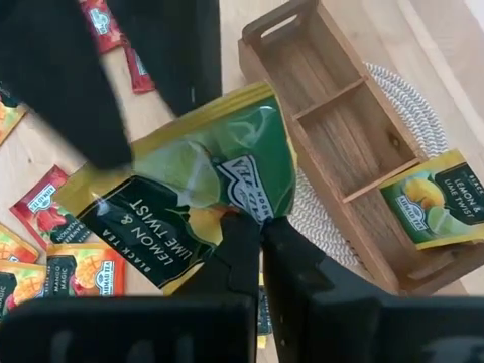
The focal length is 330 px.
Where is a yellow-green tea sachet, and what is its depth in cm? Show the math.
Position in the image: (440, 201)
Edge pixels: (418, 166), (465, 241)
Size in the image = sqrt((465 - 418)^2 + (241 - 166)^2) = 89 px
True size ≈ 6.6 cm
Depth = focal length * true size / size in the image = 330 * 6.6 / 89 = 24.5 cm
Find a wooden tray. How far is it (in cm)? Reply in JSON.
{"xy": [356, 146], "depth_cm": 29.9}
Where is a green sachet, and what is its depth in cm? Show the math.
Position in the image: (213, 167)
Edge pixels: (104, 241), (291, 146)
Size in the image = sqrt((291 - 104)^2 + (241 - 146)^2) = 210 px
True size ≈ 6.9 cm
Depth = focal length * true size / size in the image = 330 * 6.9 / 210 = 10.8 cm
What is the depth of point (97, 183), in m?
0.102
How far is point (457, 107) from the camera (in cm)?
31.3
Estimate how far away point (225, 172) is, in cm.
10.1
